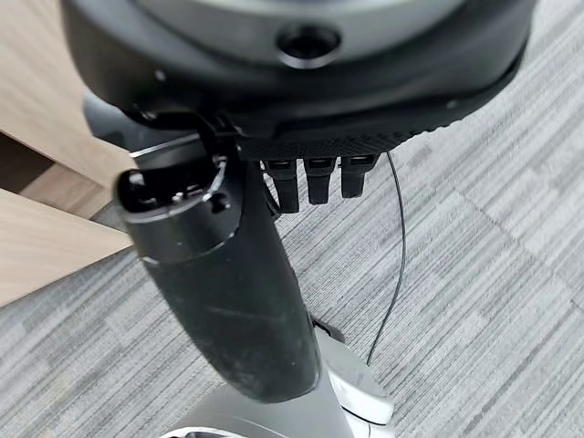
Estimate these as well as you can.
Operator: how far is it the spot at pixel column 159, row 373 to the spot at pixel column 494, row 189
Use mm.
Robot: 822 millimeters.
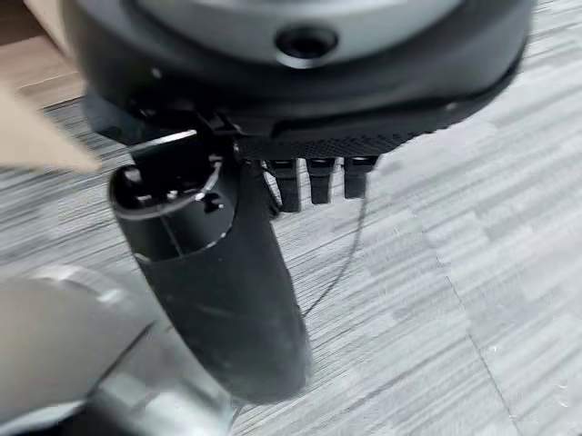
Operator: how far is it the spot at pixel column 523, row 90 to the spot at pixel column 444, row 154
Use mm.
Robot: 380 millimeters.
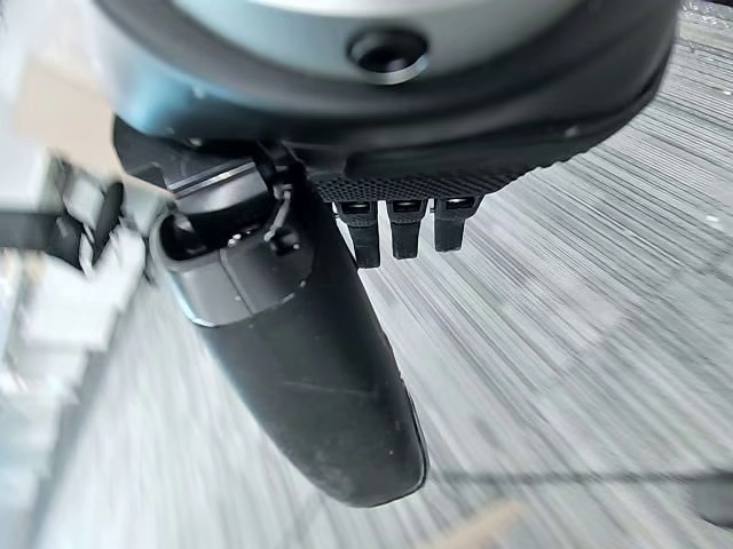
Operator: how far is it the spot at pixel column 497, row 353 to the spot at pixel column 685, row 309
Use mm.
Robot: 288 millimeters.
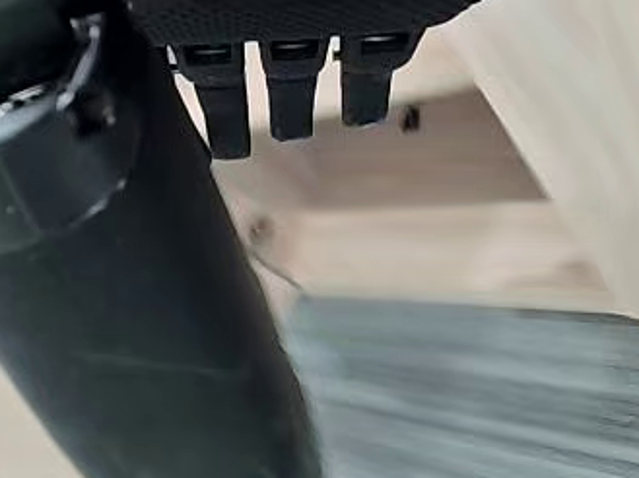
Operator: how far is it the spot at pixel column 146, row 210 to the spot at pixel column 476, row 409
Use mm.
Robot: 725 millimeters.
